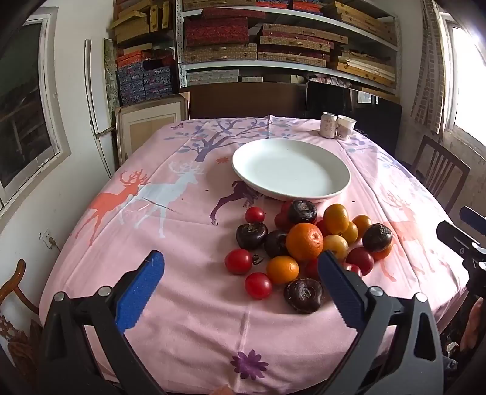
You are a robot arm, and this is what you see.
spatial distance the white plate located at <284, 169> to the red tomato located at <257, 283> (m) ... 0.288
the red tomato located at <257, 283> grasp width (m) ... 0.029
further back: the white plate or the red tomato located at <257, 283> ... white plate
